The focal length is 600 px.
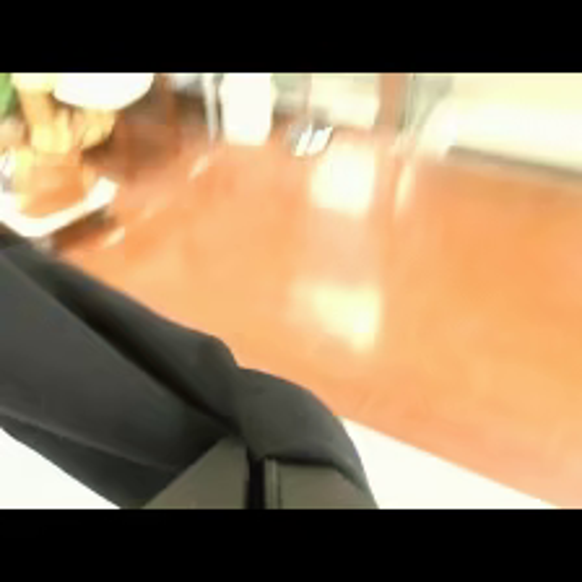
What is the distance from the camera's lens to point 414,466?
0.809 m

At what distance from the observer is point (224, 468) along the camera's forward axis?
6.01 inches

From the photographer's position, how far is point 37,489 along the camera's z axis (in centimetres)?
81.4

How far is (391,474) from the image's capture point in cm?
80.2

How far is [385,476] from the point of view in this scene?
799 millimetres

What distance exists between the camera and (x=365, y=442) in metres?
0.839

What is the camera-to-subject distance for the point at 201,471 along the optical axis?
0.150 metres

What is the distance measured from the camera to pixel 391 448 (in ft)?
2.724
